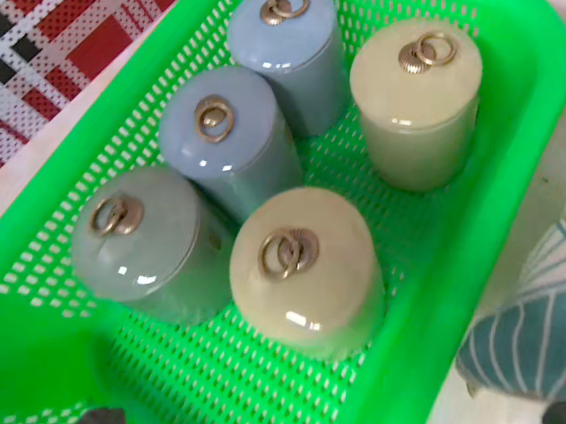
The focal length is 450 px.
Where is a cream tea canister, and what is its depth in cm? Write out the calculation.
Position in the image: (415, 69)
Opposite edges: (353, 95), (476, 113)
Size in pixels = √((476 − 353)² + (113 − 95)²) = 124 px
True size ≈ 7.4 cm
Depth = focal length × true size / size in pixels = 450 × 7.4 / 124 = 26.9 cm
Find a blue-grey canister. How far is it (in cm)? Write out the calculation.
Position in the image: (225, 133)
Opposite edges: (181, 172), (280, 110)
Size in pixels = √((280 − 181)² + (172 − 110)²) = 117 px
True size ≈ 7.2 cm
Depth = focal length × true size / size in pixels = 450 × 7.2 / 117 = 27.7 cm
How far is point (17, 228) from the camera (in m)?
0.280
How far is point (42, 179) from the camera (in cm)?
28.8
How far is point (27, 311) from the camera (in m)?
0.292
